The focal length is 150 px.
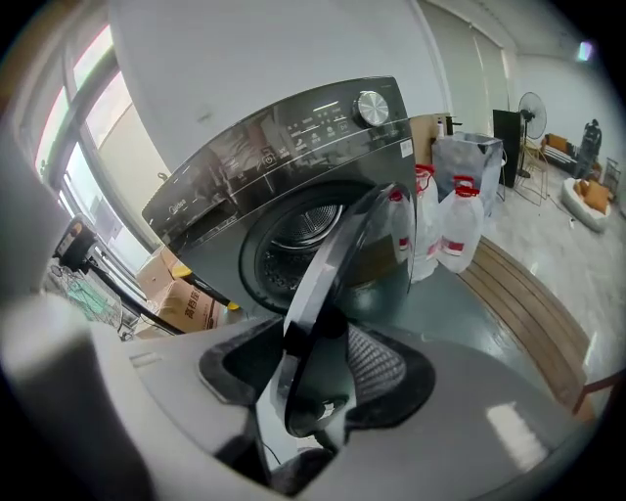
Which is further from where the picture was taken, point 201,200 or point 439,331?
point 439,331

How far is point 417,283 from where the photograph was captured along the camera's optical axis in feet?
2.283

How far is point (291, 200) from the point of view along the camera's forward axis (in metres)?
0.256

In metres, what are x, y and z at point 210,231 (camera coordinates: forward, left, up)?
(0.249, 0.201, 0.031)

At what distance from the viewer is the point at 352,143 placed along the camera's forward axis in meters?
0.224

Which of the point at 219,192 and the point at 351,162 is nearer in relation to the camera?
the point at 219,192

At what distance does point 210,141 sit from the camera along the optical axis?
0.170 metres

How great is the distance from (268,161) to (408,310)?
81.7cm

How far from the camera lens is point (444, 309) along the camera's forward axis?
21.82 inches

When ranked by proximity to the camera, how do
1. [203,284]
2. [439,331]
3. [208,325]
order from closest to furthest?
1. [439,331]
2. [203,284]
3. [208,325]

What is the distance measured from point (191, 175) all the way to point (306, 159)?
0.196m

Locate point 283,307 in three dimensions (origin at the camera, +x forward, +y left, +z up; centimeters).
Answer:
(45.9, 10.4, -19.8)

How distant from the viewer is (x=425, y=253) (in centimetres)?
57.5

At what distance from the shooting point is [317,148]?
216 millimetres

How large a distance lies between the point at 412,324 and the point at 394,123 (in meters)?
0.776

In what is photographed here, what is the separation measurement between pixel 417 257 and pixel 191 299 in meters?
1.504

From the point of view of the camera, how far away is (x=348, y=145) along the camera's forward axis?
0.736 ft

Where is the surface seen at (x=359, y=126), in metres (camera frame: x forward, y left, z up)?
(0.210, -0.078, 0.211)

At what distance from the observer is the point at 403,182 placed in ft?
0.990

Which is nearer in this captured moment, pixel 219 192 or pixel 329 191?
pixel 219 192

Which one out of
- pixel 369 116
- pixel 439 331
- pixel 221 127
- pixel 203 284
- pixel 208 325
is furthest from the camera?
pixel 208 325

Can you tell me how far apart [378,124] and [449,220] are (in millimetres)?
664

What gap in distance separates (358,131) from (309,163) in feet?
0.351
